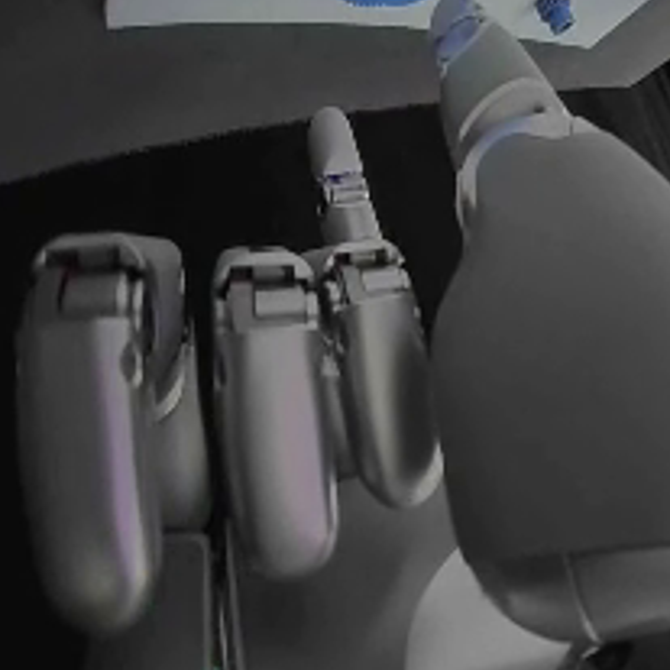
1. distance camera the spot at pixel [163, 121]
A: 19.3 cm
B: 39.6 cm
A
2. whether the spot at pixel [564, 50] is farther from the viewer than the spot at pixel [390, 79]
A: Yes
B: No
A
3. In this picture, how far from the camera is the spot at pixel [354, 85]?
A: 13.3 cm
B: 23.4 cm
B
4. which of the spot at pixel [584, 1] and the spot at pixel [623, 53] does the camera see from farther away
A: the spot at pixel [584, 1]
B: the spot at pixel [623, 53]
B
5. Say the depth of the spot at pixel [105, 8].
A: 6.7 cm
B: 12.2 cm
B
